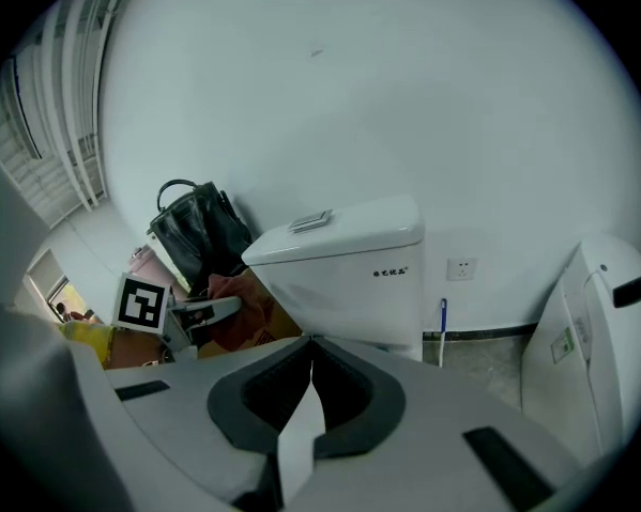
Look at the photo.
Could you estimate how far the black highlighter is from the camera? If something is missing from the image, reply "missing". missing
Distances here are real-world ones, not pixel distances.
Let me check the distance from the point at <194, 165> to the point at <402, 164>. Roughly 71.0cm in a straight line.
Give a pixel on the tank, and its distance along the optical axis in centimetres. If something is missing from the image, reply "missing". <345, 264>, 23.4cm
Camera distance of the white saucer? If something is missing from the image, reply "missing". missing
distance camera the socket
If something is missing from the image, reply "missing". Its depth is about 37.3cm.
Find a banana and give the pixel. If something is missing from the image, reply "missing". missing
